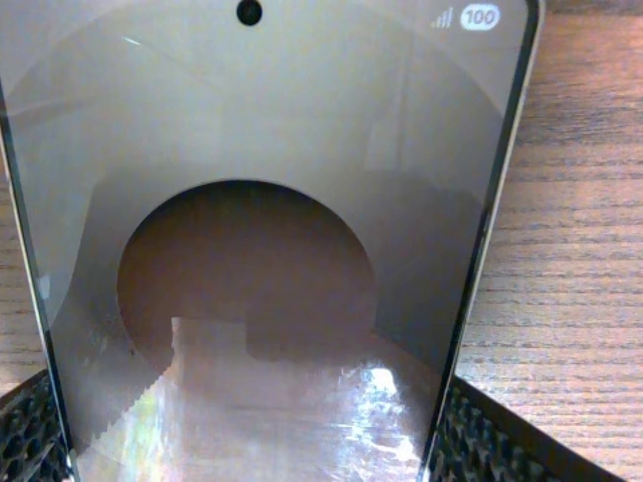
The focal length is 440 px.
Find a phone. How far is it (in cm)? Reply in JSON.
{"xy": [259, 142], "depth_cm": 7.1}
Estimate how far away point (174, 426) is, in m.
0.097
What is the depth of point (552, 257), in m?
0.083
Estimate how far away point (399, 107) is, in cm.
6.8
